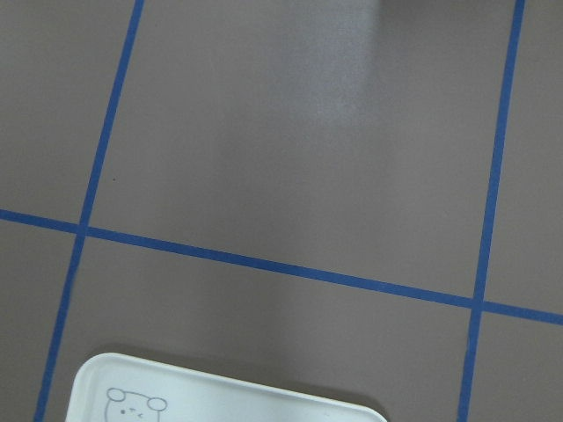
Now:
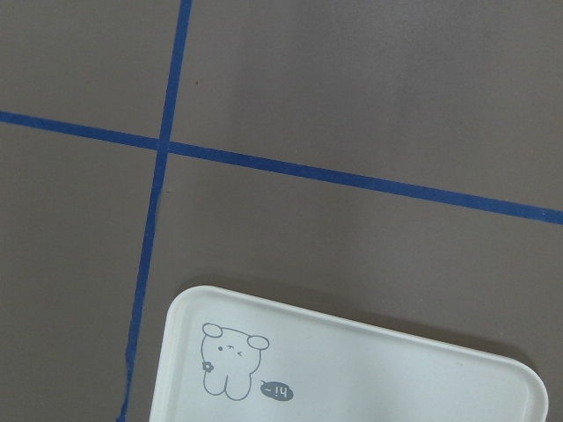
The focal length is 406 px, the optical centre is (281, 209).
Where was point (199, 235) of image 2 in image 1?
[110, 307]
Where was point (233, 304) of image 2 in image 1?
[137, 369]
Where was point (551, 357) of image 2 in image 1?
[395, 406]
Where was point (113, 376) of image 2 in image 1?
out of view
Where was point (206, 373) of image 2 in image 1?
out of view
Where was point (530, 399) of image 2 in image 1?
out of view
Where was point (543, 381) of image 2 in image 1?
out of view
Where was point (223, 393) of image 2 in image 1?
out of view
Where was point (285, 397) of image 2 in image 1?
out of view
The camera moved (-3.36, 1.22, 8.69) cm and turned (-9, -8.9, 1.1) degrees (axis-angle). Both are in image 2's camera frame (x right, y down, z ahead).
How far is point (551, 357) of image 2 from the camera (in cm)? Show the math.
Match in image 1: (395, 406)
Lens distortion: small
With the camera's turn undone = (395, 406) rotated by (9, 8.9, -1.1) degrees = (460, 338)
Shift in x = 460 − 551 = -91 px
Pixels from centre = 460 − 281 = 179 px
Depth = (focal length × move right − pixels from centre × move ahead) / shift = (406 × (-3.36) − 179 × 8.69) / (-91) = (-1364.16 − 1555.51) / (-91) = -2919.67 / (-91) = 32.1 cm
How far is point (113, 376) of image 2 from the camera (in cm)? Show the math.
Match in image 1: out of view, so can't triangulate
Depth ≈ 37.6 cm
